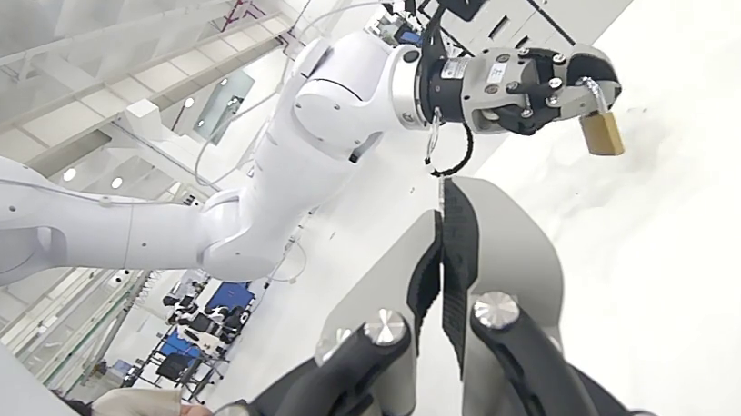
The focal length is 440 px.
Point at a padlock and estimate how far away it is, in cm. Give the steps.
Location: (601, 133)
Edges: (595, 112), (608, 156)
Size in the image = √((608 − 595)² + (156 − 112)²) = 46 px
Physical size ≈ 3.6 cm
Distance from the camera = focal length × physical size / size in the image = 440 × 3.6 / 46 = 34.4 cm
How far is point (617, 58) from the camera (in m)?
0.477
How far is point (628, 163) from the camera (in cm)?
34.5
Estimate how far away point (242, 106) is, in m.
5.428
